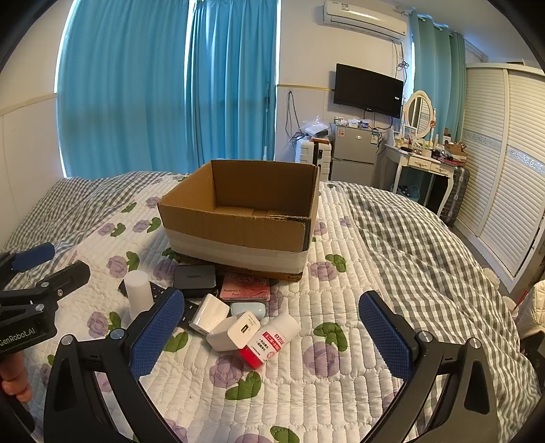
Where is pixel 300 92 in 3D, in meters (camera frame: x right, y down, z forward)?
(0.276, -1.359, 1.767)

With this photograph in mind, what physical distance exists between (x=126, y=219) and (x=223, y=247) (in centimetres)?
29.1

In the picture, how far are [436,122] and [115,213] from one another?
2.730 m

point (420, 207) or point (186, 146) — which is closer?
point (420, 207)

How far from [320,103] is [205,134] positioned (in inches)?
49.15

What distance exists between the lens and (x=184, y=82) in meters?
1.583

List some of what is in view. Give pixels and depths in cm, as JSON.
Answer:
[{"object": "quilted bed", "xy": [392, 259], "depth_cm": 35.2}]

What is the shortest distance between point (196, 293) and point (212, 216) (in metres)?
0.120

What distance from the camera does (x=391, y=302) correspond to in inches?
9.57

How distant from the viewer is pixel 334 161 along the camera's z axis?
5.670ft

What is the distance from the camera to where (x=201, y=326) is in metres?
0.239

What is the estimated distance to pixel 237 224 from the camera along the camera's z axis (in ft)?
0.840

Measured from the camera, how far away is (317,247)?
1.240 feet

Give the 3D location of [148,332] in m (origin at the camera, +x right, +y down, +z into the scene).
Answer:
(-0.048, 0.041, 0.065)

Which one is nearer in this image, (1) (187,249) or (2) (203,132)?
(1) (187,249)

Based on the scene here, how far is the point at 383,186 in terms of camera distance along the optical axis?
202.7 centimetres

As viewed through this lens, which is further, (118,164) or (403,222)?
(118,164)

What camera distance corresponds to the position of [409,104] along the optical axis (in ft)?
5.069
